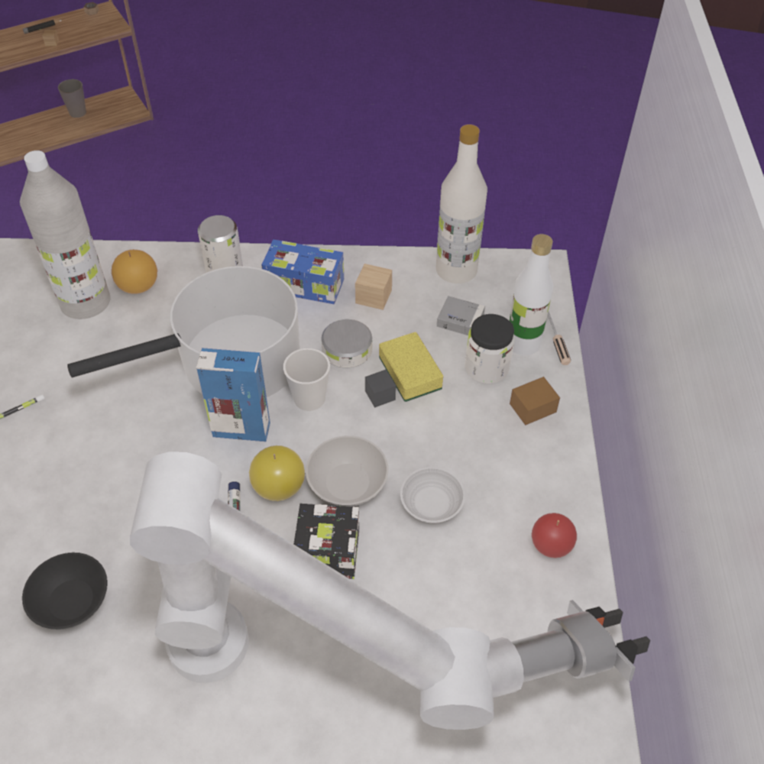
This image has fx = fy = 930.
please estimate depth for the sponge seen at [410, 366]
4.9ft
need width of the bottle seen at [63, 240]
0.3ft
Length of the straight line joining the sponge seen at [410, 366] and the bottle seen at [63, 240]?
1.9ft
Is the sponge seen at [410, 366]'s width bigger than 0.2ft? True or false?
true
